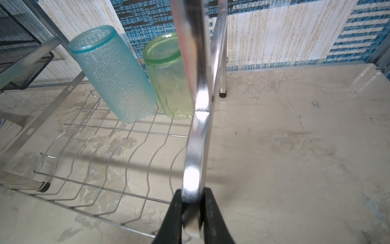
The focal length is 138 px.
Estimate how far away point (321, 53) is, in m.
0.310
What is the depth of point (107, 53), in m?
0.164
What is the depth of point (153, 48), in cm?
17.4
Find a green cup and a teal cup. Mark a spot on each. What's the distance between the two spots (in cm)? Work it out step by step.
Green cup: at (168, 80), depth ≈ 17.5 cm
Teal cup: at (114, 73), depth ≈ 18.0 cm
Gap across the image ≈ 7.4 cm
Depth gap = 18.0 − 17.5 = 0.5 cm
Straight-line distance = √(gap across the image² + depth gap²) = √(7.4² + 0.5²) = 7.4 cm
